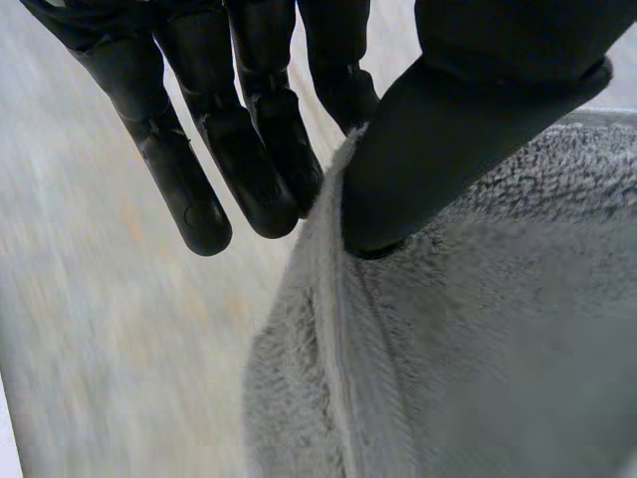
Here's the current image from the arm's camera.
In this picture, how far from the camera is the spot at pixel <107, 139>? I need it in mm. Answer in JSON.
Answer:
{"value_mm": 641}
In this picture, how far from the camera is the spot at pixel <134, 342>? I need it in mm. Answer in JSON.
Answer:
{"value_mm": 562}
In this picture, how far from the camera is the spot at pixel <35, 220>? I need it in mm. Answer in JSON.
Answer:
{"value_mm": 599}
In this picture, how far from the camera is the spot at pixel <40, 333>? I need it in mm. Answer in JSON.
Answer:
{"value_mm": 557}
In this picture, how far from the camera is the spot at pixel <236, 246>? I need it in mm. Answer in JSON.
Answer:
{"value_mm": 610}
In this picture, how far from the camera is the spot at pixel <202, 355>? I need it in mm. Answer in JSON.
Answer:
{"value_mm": 564}
